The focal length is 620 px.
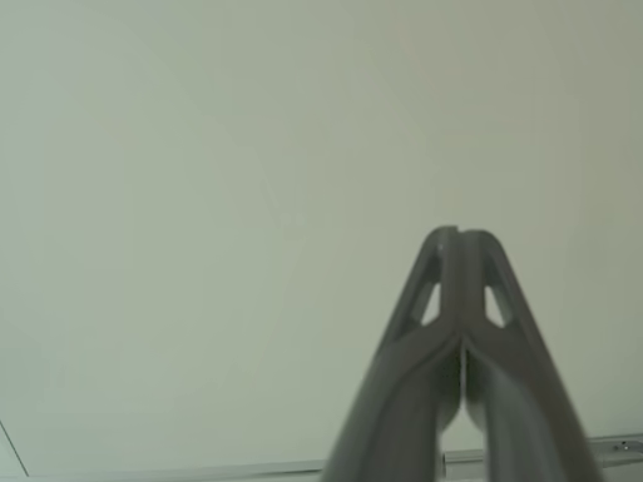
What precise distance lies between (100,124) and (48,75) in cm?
8.7

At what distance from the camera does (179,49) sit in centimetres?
82.4

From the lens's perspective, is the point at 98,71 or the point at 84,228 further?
the point at 84,228

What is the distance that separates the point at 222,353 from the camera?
42.14 inches

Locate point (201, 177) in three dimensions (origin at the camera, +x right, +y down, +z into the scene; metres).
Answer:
(-0.167, -0.091, 0.913)

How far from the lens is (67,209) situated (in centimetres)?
95.9

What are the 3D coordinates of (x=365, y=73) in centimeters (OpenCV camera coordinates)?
(5.7, -22.3, 80.8)

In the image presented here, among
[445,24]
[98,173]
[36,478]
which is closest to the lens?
[445,24]

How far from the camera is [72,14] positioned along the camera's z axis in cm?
81.8

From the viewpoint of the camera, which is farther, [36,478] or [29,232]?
[36,478]

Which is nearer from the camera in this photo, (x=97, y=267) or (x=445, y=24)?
(x=445, y=24)

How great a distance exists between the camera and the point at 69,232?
97.8 centimetres

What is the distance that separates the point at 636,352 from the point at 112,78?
0.915 metres

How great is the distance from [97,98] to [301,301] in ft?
1.354

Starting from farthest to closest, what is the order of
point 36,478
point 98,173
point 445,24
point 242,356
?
point 36,478
point 242,356
point 98,173
point 445,24

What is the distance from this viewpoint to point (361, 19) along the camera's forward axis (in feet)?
2.537

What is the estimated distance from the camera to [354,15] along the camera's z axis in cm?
77.3

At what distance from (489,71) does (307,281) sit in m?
0.425

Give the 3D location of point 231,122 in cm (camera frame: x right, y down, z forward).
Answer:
(-12.1, -16.3, 86.6)

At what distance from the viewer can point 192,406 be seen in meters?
1.135

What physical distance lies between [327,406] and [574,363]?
1.427 feet

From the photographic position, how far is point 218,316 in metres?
1.031

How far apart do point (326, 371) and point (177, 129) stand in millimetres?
465
